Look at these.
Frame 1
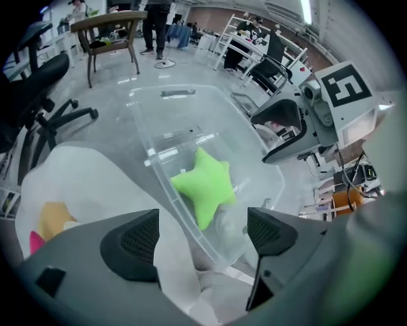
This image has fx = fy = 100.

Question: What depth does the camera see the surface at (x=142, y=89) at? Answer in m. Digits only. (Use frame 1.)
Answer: 0.274

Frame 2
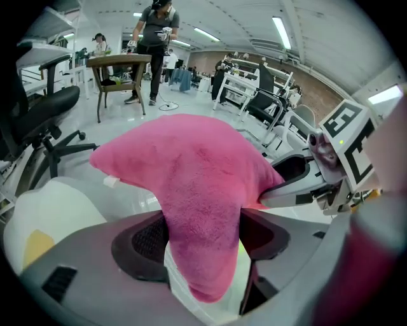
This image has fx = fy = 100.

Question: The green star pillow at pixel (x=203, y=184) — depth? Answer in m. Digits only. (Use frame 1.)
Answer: 0.385

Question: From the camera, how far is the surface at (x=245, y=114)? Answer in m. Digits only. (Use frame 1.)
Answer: 1.077

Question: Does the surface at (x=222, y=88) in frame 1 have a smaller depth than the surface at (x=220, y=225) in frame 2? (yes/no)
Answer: No.

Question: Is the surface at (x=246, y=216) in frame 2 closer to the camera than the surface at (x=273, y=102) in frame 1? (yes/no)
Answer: Yes.

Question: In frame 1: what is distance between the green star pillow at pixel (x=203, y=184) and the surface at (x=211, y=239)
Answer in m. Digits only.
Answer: 0.315

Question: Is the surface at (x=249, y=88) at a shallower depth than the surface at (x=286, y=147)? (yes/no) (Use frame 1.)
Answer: No.

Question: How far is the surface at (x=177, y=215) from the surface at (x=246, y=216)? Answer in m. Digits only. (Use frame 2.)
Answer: 0.055

